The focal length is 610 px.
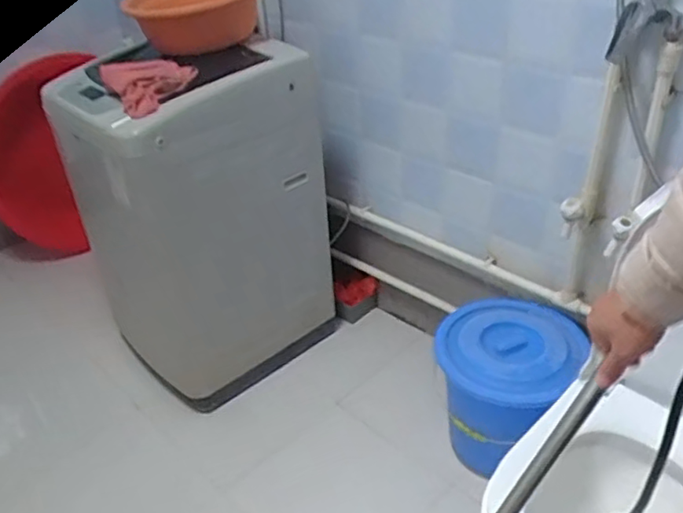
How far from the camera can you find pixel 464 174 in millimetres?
1476

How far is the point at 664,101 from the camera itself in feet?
3.546

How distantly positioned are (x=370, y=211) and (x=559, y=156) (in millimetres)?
596

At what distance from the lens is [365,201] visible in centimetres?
178.7

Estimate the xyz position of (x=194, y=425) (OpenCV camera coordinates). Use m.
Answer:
(-0.397, 0.456, 1.658)

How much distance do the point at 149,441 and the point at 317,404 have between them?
17.88 inches

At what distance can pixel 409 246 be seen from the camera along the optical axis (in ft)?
5.844

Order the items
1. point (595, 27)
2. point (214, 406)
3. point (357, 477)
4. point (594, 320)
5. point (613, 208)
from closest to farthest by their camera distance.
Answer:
point (594, 320), point (595, 27), point (613, 208), point (357, 477), point (214, 406)

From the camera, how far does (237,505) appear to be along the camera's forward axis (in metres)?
1.472

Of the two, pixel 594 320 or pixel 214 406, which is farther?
pixel 214 406

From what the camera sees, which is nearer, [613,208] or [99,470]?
[613,208]

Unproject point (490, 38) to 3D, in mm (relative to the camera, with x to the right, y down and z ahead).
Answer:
(306, -445, 1257)

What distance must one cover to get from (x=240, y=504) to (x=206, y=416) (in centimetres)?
28.7

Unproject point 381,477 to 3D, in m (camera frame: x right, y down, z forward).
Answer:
(0.098, 0.541, 1.500)

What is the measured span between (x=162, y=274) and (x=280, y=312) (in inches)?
14.92

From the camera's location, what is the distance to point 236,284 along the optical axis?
5.655 feet

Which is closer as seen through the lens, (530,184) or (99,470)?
(530,184)

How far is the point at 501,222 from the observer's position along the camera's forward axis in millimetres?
1489

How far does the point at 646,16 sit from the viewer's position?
1.023m

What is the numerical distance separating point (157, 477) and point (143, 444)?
0.109 meters

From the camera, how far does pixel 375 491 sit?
148.0cm

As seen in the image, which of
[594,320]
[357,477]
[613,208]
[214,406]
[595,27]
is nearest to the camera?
[594,320]

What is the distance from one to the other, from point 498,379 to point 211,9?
42.61 inches
